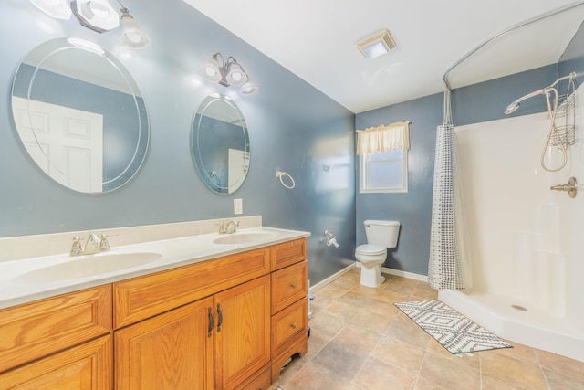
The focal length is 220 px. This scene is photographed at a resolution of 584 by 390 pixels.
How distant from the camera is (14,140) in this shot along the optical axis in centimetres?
92

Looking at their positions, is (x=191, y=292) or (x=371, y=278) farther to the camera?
(x=371, y=278)

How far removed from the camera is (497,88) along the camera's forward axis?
2.42 m

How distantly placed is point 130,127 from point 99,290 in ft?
2.94

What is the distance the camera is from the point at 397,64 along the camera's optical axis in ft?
7.14

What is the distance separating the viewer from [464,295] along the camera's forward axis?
2135 millimetres

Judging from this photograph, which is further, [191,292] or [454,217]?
[454,217]

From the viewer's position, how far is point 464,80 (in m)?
2.49

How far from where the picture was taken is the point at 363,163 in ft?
11.1

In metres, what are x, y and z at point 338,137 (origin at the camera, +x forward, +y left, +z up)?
(3.06, -0.66, 0.81)

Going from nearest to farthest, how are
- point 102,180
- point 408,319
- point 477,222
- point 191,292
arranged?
point 191,292 → point 102,180 → point 408,319 → point 477,222

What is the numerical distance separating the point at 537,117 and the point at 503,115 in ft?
0.91

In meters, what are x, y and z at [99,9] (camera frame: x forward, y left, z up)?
(1.05, 0.93, 0.89)

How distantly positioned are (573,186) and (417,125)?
1.58m

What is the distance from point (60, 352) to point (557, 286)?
3197mm

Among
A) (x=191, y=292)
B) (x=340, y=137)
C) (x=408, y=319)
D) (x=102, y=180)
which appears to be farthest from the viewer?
(x=340, y=137)

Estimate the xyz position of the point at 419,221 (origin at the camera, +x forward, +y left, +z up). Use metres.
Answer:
(2.90, -1.69, -0.35)

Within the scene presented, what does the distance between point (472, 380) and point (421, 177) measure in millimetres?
2157

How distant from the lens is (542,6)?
1510 mm

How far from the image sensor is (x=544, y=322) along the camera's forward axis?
68.1 inches

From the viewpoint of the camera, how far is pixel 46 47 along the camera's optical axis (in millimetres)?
992

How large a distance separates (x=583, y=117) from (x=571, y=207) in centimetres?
70
